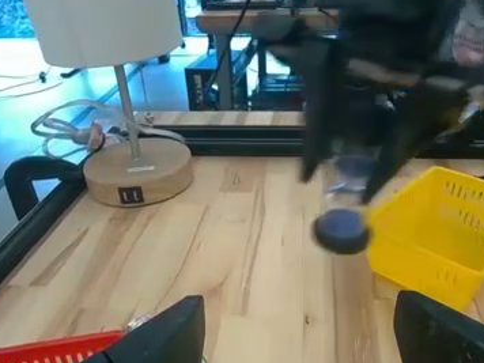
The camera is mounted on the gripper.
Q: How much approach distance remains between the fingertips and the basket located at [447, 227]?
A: 354 mm in the pointing direction.
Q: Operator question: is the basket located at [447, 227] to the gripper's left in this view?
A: No
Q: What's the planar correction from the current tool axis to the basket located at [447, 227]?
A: The gripper should go 186 mm right and 100 mm down.
